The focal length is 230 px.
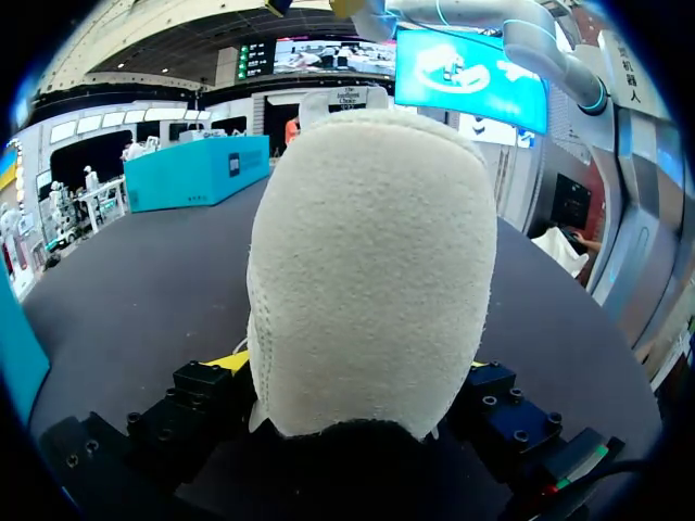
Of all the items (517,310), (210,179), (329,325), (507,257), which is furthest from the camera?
(210,179)

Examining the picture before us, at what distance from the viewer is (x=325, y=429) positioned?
0.174 ft

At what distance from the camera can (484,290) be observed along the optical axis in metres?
0.049

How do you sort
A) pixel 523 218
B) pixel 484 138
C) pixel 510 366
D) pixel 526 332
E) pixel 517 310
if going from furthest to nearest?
1. pixel 484 138
2. pixel 523 218
3. pixel 517 310
4. pixel 526 332
5. pixel 510 366

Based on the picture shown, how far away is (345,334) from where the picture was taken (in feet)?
0.158

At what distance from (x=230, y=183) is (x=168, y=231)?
0.691 feet

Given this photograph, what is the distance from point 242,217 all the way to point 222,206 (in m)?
0.102

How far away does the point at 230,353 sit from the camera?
0.415 ft

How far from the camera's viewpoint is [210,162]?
352mm

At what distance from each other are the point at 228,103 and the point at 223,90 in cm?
45.6

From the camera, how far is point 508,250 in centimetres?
29.9

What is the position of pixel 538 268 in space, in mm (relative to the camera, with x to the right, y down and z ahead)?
(289, 4, 255)

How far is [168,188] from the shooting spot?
1.208ft

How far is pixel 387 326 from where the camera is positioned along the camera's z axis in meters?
0.048

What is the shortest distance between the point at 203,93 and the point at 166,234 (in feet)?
21.445

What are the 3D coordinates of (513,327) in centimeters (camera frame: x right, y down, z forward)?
(14.6, 5.3, 15.6)

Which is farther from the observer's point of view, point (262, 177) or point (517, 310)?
point (262, 177)

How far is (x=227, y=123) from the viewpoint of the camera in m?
4.183

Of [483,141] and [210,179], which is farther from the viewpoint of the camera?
[483,141]

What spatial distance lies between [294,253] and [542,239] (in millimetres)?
1689

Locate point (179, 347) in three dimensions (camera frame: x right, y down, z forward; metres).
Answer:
(-0.114, 0.056, 0.121)

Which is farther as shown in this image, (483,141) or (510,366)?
(483,141)

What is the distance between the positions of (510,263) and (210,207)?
0.525 metres
